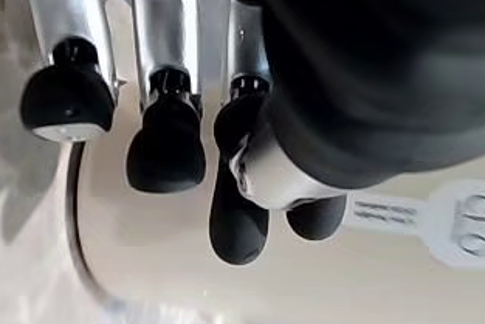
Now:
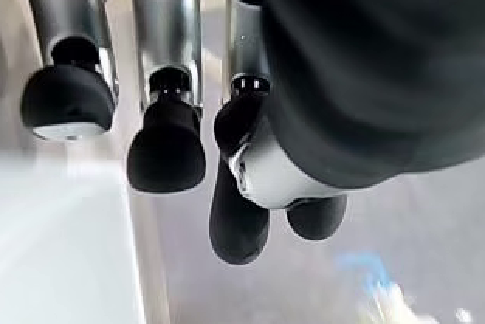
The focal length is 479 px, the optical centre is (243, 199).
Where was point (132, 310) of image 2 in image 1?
out of view
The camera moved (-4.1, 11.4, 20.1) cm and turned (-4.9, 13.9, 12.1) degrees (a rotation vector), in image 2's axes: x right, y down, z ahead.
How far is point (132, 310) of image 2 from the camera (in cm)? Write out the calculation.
Same point in image 1: out of view, so can't triangulate
Depth ≈ 21.5 cm
